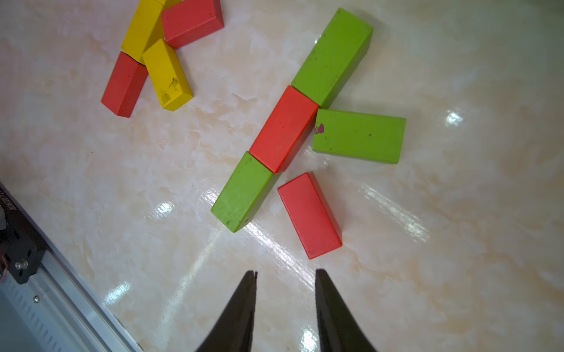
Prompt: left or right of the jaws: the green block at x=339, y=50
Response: right

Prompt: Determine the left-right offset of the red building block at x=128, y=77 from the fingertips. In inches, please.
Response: 7.1 left

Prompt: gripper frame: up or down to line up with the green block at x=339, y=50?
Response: up

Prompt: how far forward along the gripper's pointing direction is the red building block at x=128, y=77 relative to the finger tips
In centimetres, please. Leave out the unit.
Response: 18.1

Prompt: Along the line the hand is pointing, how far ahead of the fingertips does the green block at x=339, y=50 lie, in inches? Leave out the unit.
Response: 4.4

